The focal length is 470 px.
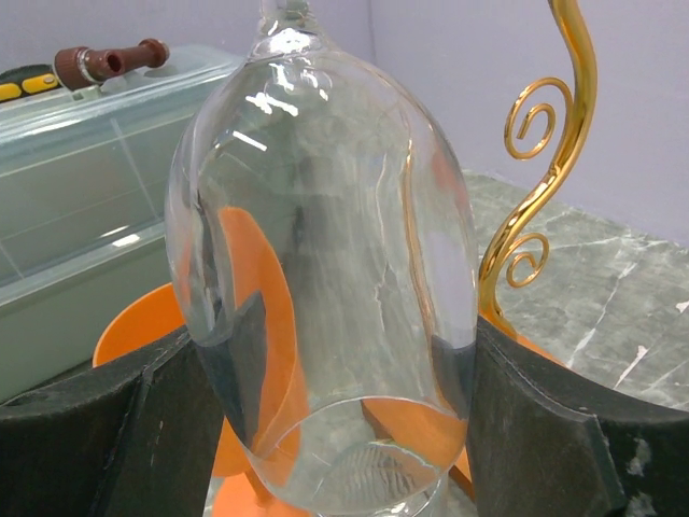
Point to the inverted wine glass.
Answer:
(318, 248)

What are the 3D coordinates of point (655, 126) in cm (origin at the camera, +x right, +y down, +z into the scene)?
(30.8, -13.1, 44.7)

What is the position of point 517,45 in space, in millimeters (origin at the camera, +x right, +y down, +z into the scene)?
(202, -248, 533)

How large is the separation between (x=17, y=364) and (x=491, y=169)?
1.879 feet

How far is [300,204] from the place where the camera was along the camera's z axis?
88 mm

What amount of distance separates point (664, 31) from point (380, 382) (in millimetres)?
480

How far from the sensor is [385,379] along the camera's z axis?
100 mm

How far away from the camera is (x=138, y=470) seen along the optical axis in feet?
0.278

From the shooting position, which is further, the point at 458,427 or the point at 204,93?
the point at 204,93

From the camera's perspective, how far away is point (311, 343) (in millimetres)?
95

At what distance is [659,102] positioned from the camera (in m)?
0.436

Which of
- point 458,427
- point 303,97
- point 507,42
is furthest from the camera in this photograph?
point 507,42

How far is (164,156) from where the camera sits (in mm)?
402

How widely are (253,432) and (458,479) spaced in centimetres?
24.4

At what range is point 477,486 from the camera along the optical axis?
117mm

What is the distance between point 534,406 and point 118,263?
392mm

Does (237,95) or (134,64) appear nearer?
(237,95)

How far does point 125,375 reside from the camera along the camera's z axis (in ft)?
0.292
